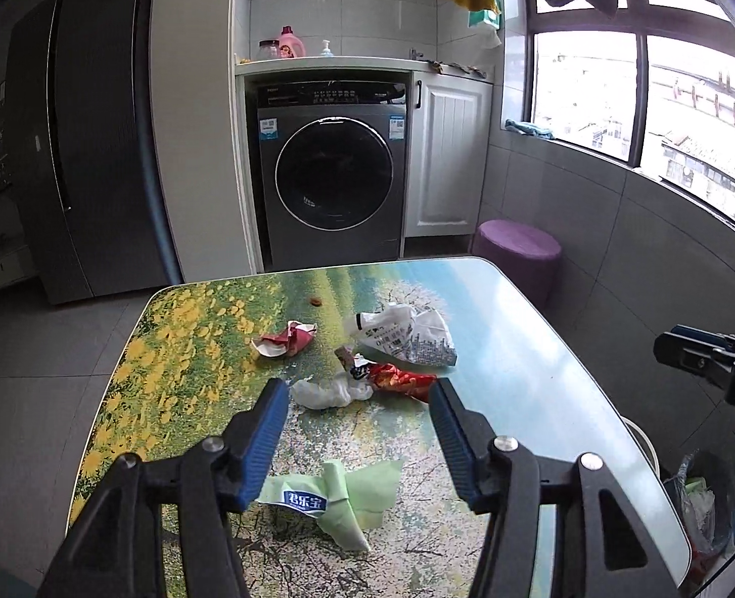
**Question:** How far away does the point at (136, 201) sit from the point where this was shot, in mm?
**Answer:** 952

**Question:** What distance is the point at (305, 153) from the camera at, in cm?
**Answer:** 110.3

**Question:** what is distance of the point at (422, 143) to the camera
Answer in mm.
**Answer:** 1225

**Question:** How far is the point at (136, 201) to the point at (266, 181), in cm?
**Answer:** 56.1

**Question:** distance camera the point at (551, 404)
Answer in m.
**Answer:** 0.276

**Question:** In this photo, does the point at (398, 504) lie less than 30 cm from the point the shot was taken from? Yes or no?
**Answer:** yes

